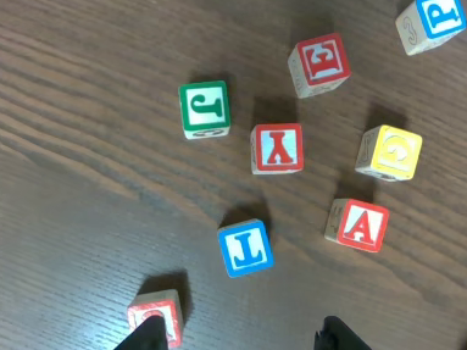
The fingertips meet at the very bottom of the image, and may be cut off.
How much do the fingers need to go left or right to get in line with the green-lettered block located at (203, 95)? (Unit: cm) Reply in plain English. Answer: In the left-right direction, the green-lettered block located at (203, 95) is displaced from the claw by 2.3 cm to the left.
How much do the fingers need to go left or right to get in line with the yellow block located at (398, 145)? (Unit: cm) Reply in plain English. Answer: In the left-right direction, the yellow block located at (398, 145) is displaced from the claw by 10.5 cm to the right.
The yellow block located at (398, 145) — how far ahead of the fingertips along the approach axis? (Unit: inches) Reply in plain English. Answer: The along-axis distance from the fingertips to the yellow block located at (398, 145) works out to 7.0 in.
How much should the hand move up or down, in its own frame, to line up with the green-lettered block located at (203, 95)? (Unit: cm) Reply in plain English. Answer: For the arm to point straight at the green-lettered block located at (203, 95), its up/down shift in the gripper's own frame is 2.1 cm up.
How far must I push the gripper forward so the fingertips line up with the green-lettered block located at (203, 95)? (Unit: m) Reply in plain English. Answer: Depth-wise, along the approach, the green-lettered block located at (203, 95) lies in front of the fingers by 0.183 m.
